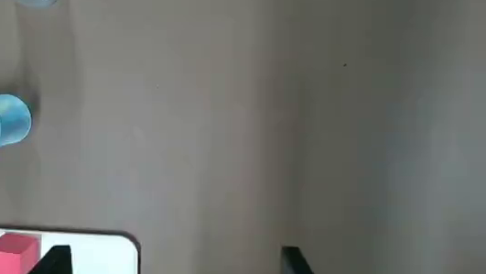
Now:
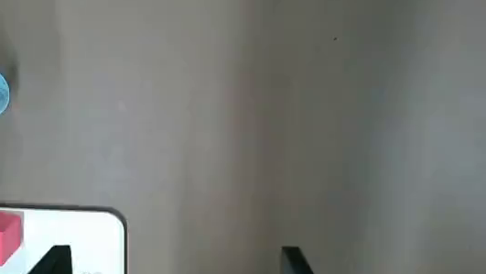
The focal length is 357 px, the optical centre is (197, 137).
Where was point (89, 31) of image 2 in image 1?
[106, 61]
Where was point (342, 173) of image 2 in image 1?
[356, 199]
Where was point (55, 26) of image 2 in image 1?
[75, 56]
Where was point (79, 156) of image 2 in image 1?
[95, 180]
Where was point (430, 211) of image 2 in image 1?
[451, 238]
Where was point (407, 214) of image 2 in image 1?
[426, 242]
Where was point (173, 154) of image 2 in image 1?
[186, 179]
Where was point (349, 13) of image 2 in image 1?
[358, 40]
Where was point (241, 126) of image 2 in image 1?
[253, 151]
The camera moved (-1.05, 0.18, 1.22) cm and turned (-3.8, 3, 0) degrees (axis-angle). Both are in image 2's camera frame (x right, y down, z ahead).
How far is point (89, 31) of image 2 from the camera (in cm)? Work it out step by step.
Match in image 1: (106, 61)
Lens distortion: small
Without the rotation = (106, 61) rotated by (3.8, -3, 0) degrees = (84, 34)
Parallax in x = 84 - 89 = -5 px, too small to triangulate
Estimated depth: about 54.0 cm
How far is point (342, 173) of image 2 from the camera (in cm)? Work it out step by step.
Match in image 1: (356, 199)
Lens distortion: small
Without the rotation = (356, 199) rotated by (3.8, -3, 0) degrees = (333, 174)
Parallax in x = 333 - 342 = -9 px, too small to triangulate
Estimated depth: about 59.4 cm
